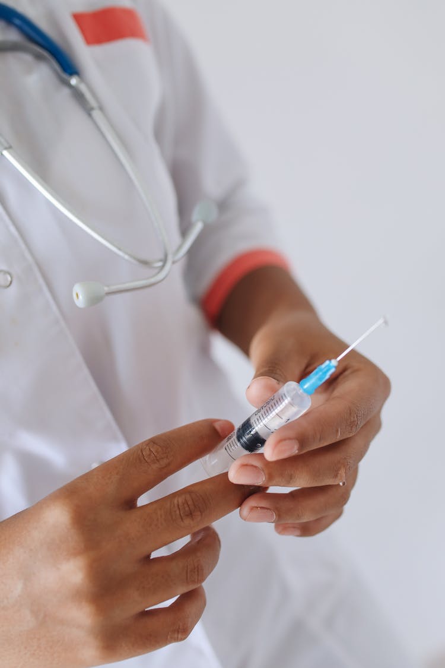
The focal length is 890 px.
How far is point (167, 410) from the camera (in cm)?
86.2
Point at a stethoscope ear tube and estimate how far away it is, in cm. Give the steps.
Location: (101, 290)
Opposite edges: (79, 308), (217, 213)
Apparent span = sqrt((217 - 79)^2 + (308 - 213)^2) = 168 px
Real span ≈ 13.8 cm
Depth = focal length * real span / apparent span = 890 * 13.8 / 168 = 73.1 cm
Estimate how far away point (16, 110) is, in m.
0.786
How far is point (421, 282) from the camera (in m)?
1.320
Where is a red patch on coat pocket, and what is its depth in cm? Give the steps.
Location: (110, 25)
Opposite edges: (76, 22), (143, 26)
Apparent span = sqrt((143 - 76)^2 + (26 - 22)^2) = 67 px
Real span ≈ 6.7 cm
Depth = focal length * real span / apparent span = 890 * 6.7 / 67 = 89.0 cm
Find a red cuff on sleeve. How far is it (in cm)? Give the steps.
Location: (235, 276)
Opposite edges: (202, 307), (275, 250)
Apparent span = sqrt((275 - 202)^2 + (307 - 250)^2) = 93 px
Real span ≈ 10.3 cm
Depth = focal length * real span / apparent span = 890 * 10.3 / 93 = 98.6 cm
